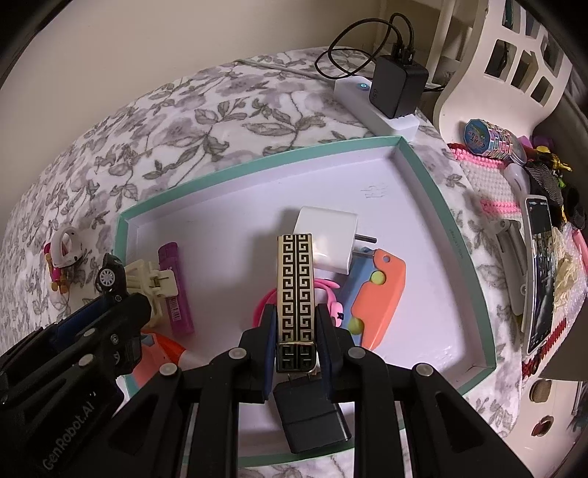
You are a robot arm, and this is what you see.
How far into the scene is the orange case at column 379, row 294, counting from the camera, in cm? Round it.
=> 14 cm
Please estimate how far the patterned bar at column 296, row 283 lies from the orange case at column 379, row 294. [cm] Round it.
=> 6 cm
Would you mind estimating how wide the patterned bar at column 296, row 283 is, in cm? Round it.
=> 2 cm
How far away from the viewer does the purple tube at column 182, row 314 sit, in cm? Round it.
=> 16 cm
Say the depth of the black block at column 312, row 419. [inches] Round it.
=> 4 in
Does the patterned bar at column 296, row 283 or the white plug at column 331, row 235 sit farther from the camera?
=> the white plug
